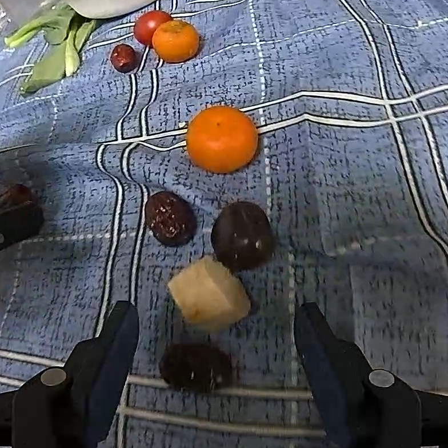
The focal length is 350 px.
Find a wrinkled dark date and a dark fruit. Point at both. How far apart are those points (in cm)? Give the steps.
Wrinkled dark date: at (202, 368), depth: about 12.0 cm
Dark fruit: at (243, 239), depth: about 13.5 cm
Difference in the image plane: about 4.9 cm
Depth difference = 13.5 - 12.0 = 1.5 cm
Total distance = sqrt(difference in the image plane^2 + depth difference^2) = sqrt(4.9^2 + 1.5^2) = 5.1 cm
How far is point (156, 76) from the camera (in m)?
0.221
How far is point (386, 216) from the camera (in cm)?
13.6
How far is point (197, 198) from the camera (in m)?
0.165
